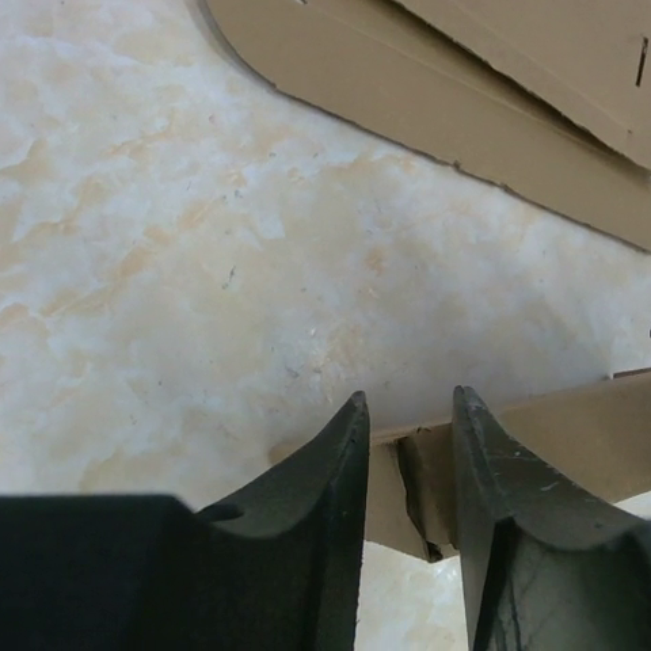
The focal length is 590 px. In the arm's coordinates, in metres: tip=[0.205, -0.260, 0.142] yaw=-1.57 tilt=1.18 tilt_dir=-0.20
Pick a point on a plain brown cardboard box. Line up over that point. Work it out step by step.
Plain brown cardboard box: pixel (613, 57)
Where the gripper would land: (289, 437)
Error right in the picture ≈ 0.207 m
Error up in the picture ≈ 0.264 m
Picture right, in the arm's axes = (cos(yaw), sin(yaw)) = (cos(-1.57), sin(-1.57)) = (0.001, -1.000)
Picture up, in the arm's axes = (-sin(yaw), cos(yaw)) = (1.000, 0.001)
Move = error right × picture right + error up × picture up = 0.207 × (0.001, -1.000) + 0.264 × (1.000, 0.001) = (0.264, -0.207) m
New position = tip + move = (0.205, -0.260) + (0.264, -0.207) = (0.469, -0.467) m
Distance to move = √(0.264² + (-0.207)²) = 0.335 m
Already lined up (within 0.02 m)? 0.335 ≥ 0.02, so no
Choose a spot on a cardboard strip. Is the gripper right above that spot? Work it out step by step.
Cardboard strip: pixel (346, 53)
Where the gripper would land: (289, 437)
Error right in the picture ≈ 0.017 m
Error up in the picture ≈ 0.203 m
Picture right, in the arm's axes = (cos(yaw), sin(yaw)) = (cos(-1.57), sin(-1.57)) = (0.001, -1.000)
Picture up, in the arm's axes = (-sin(yaw), cos(yaw)) = (1.000, 0.001)
Move = error right × picture right + error up × picture up = 0.017 × (0.001, -1.000) + 0.203 × (1.000, 0.001) = (0.203, -0.017) m
New position = tip + move = (0.205, -0.260) + (0.203, -0.017) = (0.408, -0.277) m
Distance to move = √(0.203² + (-0.017)²) = 0.204 m
Lined up (within 0.02 m)? 0.204 ≥ 0.02, so no
